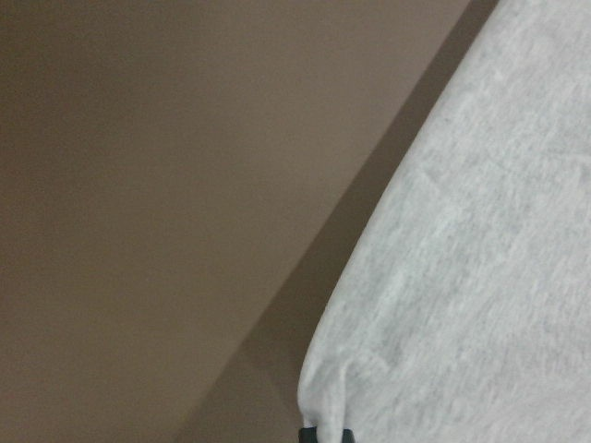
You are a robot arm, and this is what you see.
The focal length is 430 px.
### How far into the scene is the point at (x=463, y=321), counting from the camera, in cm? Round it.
about 19 centimeters

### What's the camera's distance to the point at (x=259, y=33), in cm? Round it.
about 19 centimeters

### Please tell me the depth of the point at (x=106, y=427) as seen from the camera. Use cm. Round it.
about 19 centimeters

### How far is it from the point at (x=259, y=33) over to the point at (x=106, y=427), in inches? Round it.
about 7 inches

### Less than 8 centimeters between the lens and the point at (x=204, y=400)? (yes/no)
no

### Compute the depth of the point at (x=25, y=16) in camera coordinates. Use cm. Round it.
about 18 centimeters

